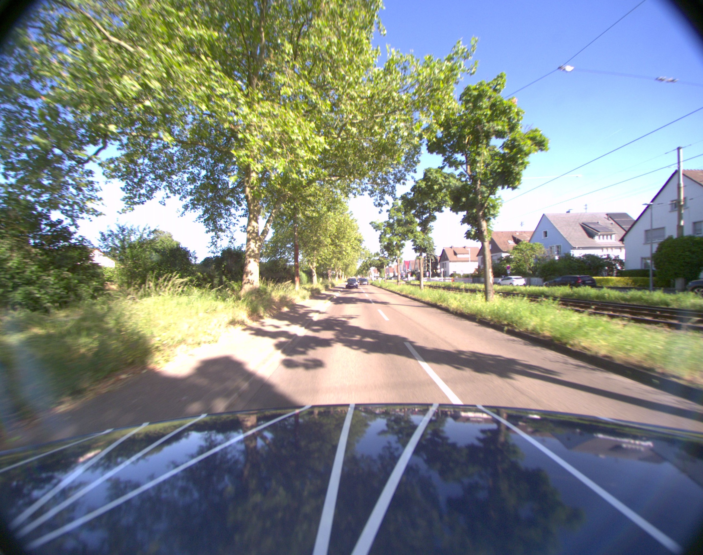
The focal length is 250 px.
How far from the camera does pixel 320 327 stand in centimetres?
852

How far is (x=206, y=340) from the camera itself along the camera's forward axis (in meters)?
6.11

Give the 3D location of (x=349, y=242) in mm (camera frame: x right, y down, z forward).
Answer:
(-406, -4685, 30395)

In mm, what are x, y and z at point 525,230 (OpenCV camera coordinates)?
(38338, -11073, 54929)

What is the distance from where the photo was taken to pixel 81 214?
364 inches

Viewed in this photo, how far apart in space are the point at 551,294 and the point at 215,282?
2288cm

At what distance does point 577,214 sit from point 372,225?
114 ft

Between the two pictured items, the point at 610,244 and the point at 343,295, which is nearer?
the point at 343,295

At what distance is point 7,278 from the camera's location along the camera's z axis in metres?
6.73

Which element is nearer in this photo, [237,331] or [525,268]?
[237,331]

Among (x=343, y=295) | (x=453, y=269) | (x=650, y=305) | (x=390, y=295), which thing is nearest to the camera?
(x=650, y=305)

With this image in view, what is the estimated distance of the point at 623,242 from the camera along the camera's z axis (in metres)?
28.2

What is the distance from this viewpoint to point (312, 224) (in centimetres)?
2741

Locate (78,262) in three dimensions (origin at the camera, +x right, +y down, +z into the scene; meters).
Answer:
(-9.75, -0.62, 8.76)

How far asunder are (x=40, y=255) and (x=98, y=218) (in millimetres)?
2530

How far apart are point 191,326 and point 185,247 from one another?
39.0ft

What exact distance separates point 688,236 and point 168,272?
36061 mm

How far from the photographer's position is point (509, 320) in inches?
262

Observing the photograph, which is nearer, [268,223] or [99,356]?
[99,356]

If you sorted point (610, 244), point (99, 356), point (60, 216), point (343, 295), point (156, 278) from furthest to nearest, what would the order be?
1. point (610, 244)
2. point (343, 295)
3. point (156, 278)
4. point (60, 216)
5. point (99, 356)

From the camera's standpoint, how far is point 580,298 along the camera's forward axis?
14562 millimetres

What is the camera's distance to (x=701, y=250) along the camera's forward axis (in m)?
17.7

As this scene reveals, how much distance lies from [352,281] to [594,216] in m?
38.8
